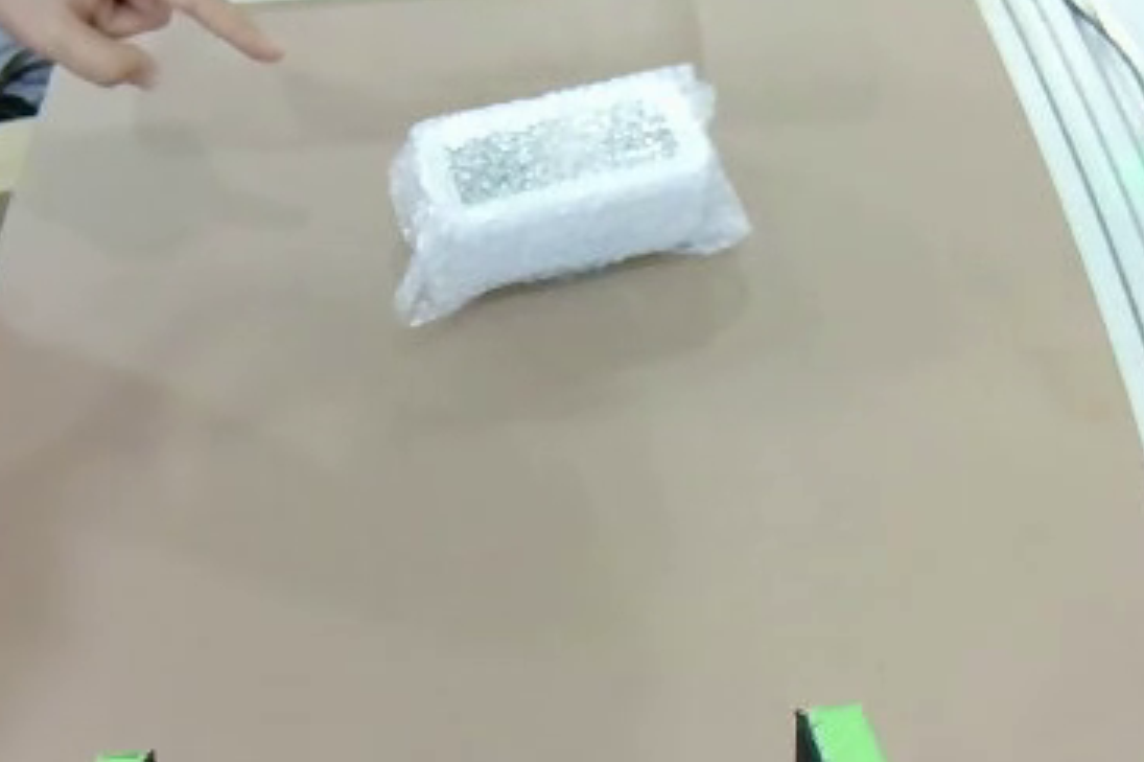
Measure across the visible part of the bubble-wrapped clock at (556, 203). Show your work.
Real span ~ 9.2 cm
Edge pixels: (530, 97), (574, 274)
Apparent span = sqrt((574 - 530)**2 + (274 - 97)**2) = 182 px
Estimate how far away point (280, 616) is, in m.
0.487
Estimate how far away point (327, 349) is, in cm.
55.4
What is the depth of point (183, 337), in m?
0.568
